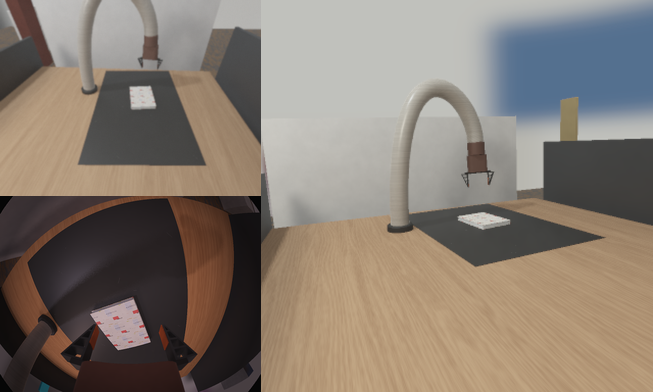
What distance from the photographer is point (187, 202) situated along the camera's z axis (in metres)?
0.128

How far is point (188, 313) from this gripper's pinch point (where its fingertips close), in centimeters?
23.7

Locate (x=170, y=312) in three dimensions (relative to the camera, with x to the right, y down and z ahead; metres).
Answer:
(0.113, 0.054, 0.251)

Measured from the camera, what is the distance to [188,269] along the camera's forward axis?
0.664 feet

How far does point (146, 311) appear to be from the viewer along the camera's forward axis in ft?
0.802

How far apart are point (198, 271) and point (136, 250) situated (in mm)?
173

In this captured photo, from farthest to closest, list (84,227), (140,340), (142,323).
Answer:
(140,340)
(142,323)
(84,227)

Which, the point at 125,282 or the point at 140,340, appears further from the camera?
the point at 140,340

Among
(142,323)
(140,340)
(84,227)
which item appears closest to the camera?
(84,227)

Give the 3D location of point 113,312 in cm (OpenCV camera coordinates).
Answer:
(-4.2, 4.6, 22.4)

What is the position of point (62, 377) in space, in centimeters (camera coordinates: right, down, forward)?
(-60.9, 75.6, 45.7)

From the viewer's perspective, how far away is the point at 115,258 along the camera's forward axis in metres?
0.187

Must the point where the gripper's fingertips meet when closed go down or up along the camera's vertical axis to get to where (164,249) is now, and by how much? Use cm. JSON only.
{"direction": "up", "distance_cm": 14.1}

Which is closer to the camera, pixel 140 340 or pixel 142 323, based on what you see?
pixel 142 323

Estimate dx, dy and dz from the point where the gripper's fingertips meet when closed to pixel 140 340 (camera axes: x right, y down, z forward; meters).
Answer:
(0.033, 0.102, 0.162)

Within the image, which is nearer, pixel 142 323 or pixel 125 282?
pixel 125 282

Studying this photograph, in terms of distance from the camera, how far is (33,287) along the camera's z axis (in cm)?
19.8

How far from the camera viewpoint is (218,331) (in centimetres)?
37.0

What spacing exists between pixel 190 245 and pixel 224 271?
0.593 feet

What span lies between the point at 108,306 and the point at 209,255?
0.310 meters

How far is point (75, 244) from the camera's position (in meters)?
0.167

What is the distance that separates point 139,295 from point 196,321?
24.8 cm

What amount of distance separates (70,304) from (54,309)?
0.252 feet

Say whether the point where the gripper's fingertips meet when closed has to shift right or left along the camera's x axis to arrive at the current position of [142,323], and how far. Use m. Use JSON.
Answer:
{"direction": "right", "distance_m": 0.035}

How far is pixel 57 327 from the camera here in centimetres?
26.4

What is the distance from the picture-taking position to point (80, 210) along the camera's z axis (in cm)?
31.2

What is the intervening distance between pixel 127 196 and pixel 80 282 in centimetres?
48.7
